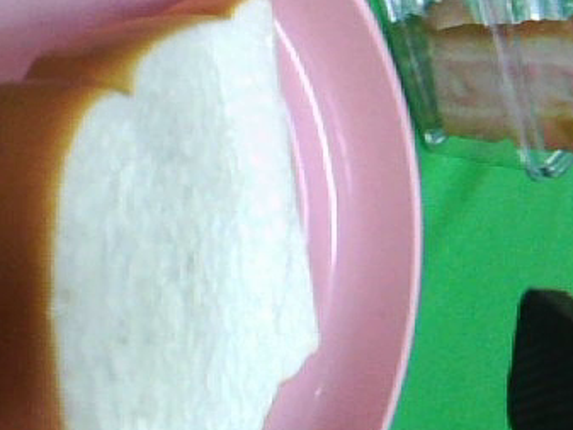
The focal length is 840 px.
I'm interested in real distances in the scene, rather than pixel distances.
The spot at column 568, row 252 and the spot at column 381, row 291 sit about 169 mm from each other.
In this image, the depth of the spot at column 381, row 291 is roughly 271 mm.
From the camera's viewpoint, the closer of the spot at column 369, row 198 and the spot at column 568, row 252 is the spot at column 369, row 198.
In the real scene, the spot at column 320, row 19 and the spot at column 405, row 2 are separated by 68 mm, point to point.
